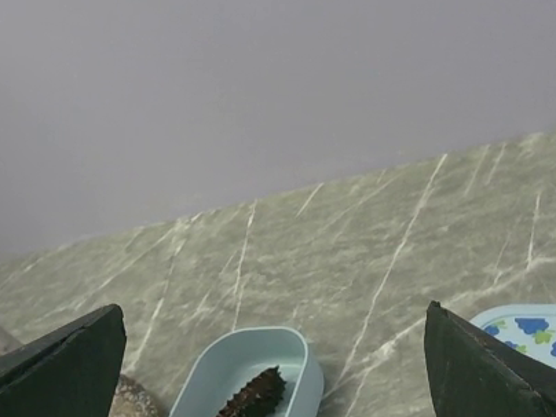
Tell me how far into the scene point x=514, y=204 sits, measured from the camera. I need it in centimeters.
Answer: Point x=514, y=204 sits about 48.5 centimeters away.
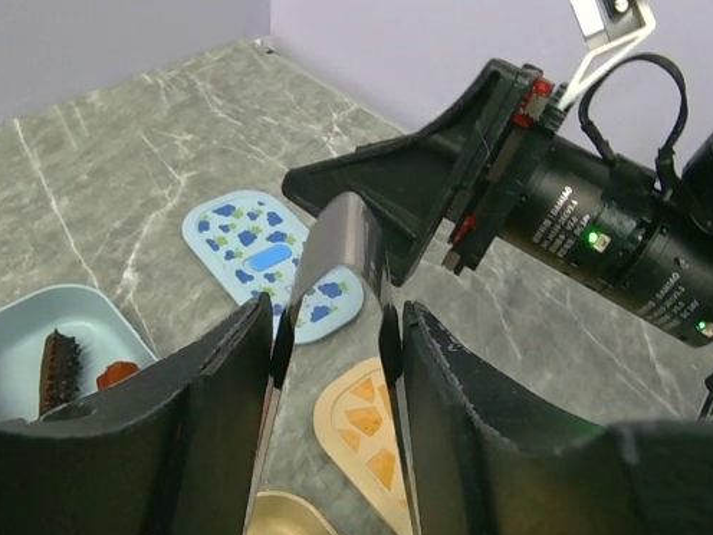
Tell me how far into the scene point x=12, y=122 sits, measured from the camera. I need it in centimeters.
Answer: Point x=12, y=122 sits about 59.9 centimeters away.
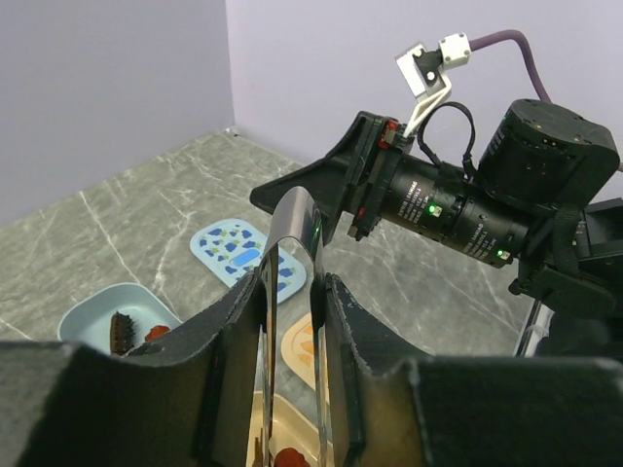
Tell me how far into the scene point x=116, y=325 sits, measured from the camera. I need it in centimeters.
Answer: Point x=116, y=325 sits about 42.4 centimeters away.
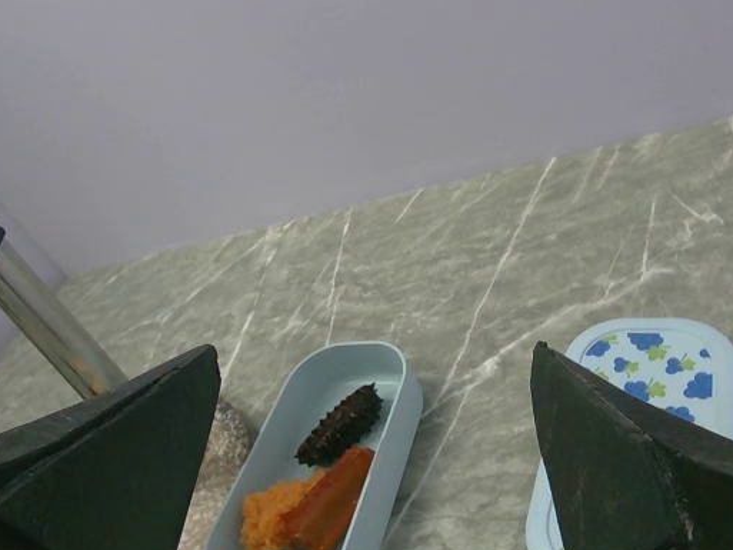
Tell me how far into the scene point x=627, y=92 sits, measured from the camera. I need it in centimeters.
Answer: Point x=627, y=92 sits about 51.4 centimeters away.
